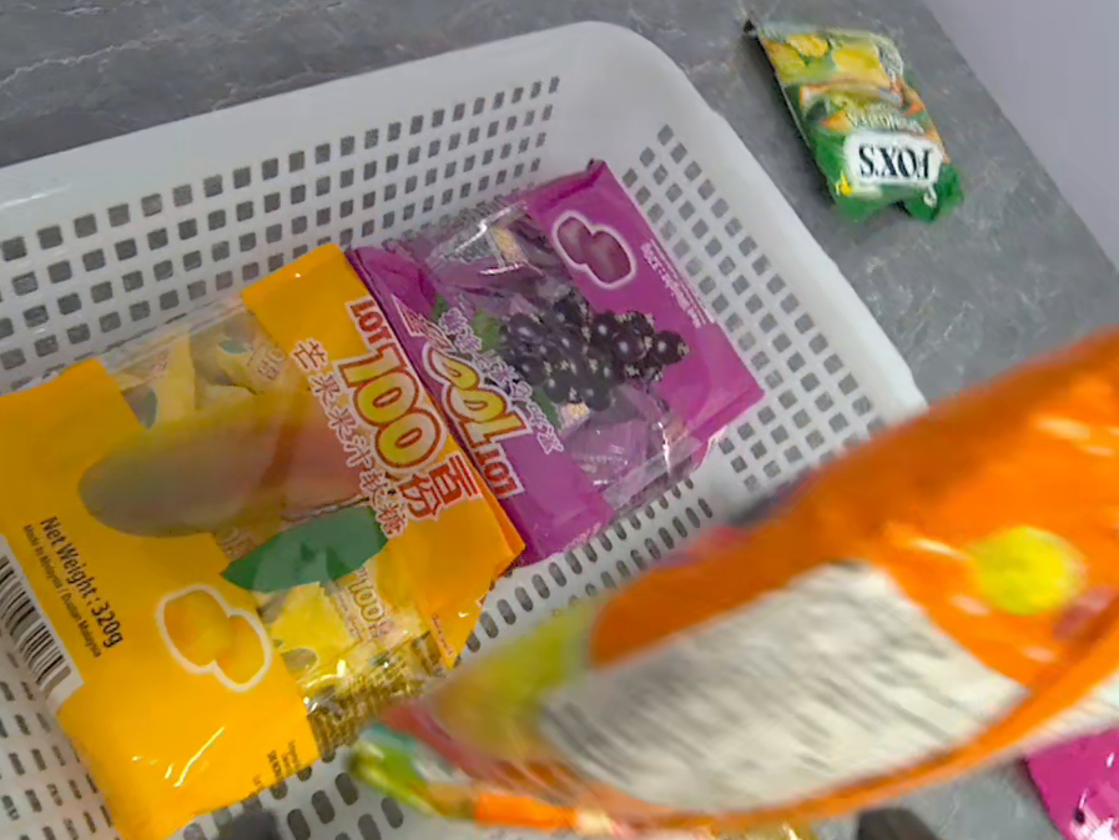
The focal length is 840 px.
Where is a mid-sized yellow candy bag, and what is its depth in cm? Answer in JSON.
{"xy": [230, 526], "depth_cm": 26.1}
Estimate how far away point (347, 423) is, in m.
0.291
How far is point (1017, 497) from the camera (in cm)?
9.1
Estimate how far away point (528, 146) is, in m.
0.369
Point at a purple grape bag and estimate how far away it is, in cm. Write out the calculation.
Pixel: (579, 365)
Opposite edges: (490, 208), (652, 493)
Size in pixels = √((652 - 490)² + (493 - 208)²) = 328 px
Real size ≈ 13.3 cm
Distance = focal length × real size / size in pixels = 840 × 13.3 / 328 = 34.1 cm
